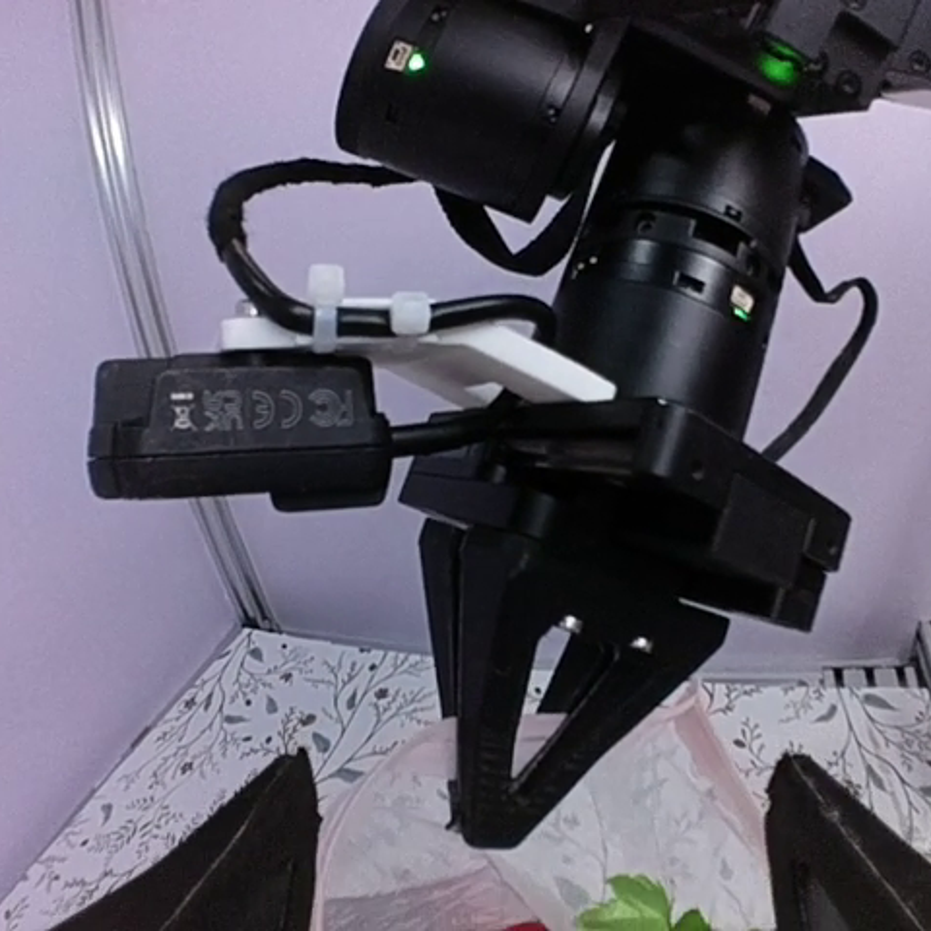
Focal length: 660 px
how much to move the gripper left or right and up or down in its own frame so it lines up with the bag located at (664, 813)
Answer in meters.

right by 0.088, down by 0.322

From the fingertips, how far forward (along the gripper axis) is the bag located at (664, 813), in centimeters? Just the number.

20.8

